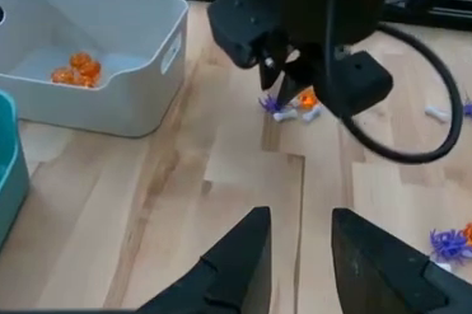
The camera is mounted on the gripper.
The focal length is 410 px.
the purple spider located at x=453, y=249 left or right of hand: right
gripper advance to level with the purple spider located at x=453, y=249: 0.179 m
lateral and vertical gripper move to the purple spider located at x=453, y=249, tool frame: 0.136 m to the right, then 0.124 m down
